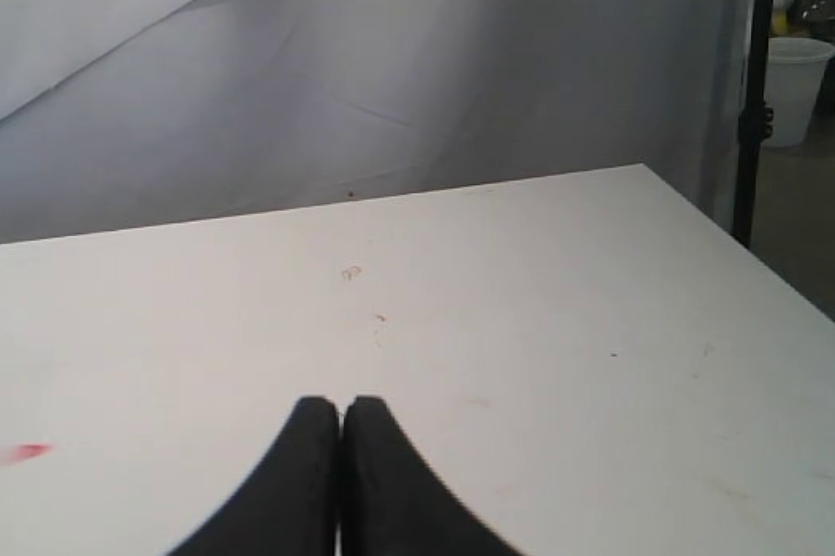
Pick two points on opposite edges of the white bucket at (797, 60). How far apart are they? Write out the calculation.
Physical size ≈ 34.0 cm
Opposite edges: (793, 144), (803, 38)
Size in the image = √((803 - 793)² + (144 - 38)²) = 106 px
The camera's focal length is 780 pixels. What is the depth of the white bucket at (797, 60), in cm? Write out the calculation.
Depth = focal length · physical size / size in the image = 780 · 34.0 / 106 = 250.2 cm
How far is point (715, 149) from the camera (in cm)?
99.2
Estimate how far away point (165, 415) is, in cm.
45.9
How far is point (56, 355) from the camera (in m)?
0.528
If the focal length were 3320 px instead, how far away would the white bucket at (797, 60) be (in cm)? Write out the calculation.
Depth = focal length · physical size / size in the image = 3320 · 34.0 / 106 = 1064.9 cm
